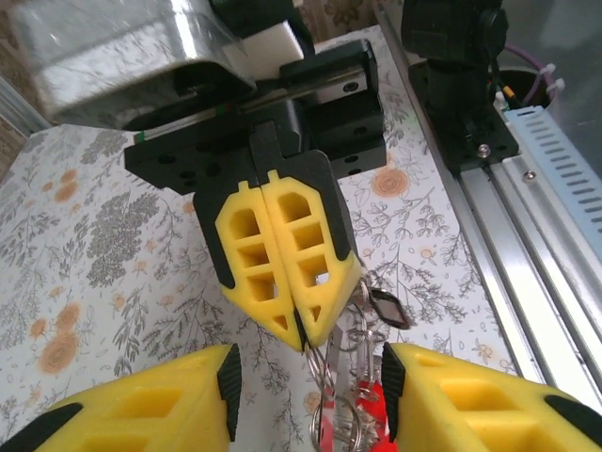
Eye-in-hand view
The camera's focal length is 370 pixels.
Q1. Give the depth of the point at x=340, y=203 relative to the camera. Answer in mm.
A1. Roughly 127 millimeters

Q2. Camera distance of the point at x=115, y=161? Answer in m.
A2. Roughly 0.581 meters

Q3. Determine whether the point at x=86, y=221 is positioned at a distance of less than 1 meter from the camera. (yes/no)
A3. Yes

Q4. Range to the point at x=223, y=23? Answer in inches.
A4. Roughly 3.3 inches

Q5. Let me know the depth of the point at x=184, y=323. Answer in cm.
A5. Roughly 36.7 centimeters

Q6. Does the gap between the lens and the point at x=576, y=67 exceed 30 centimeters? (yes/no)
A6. Yes

